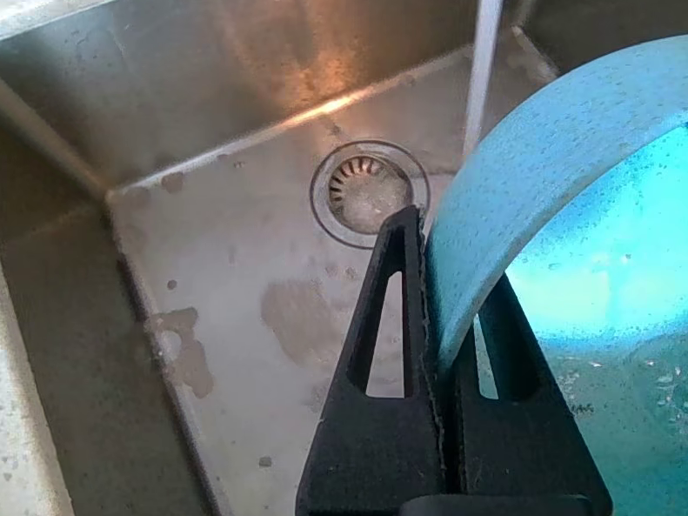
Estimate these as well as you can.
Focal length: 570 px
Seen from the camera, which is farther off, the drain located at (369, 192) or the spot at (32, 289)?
drain located at (369, 192)

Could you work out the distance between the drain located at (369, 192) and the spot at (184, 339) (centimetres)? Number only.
21.9

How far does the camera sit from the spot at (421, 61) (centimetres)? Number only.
58.0

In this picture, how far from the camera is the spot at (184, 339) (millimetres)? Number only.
507

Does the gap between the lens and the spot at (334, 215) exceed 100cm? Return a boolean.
false

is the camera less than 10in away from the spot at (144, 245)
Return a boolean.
false

